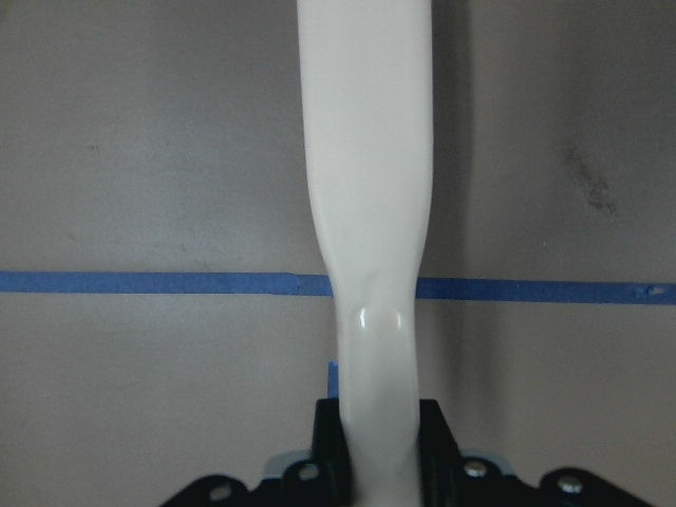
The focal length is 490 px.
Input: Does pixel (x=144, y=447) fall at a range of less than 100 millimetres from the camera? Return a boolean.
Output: false
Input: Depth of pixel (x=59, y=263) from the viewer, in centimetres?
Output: 22.0 centimetres
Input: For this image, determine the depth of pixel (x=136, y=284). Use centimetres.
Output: 22.1 centimetres
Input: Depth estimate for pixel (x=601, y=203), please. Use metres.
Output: 0.210 metres
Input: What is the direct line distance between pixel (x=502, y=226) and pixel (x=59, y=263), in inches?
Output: 7.7 inches
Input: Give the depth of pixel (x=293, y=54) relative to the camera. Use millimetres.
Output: 198 millimetres
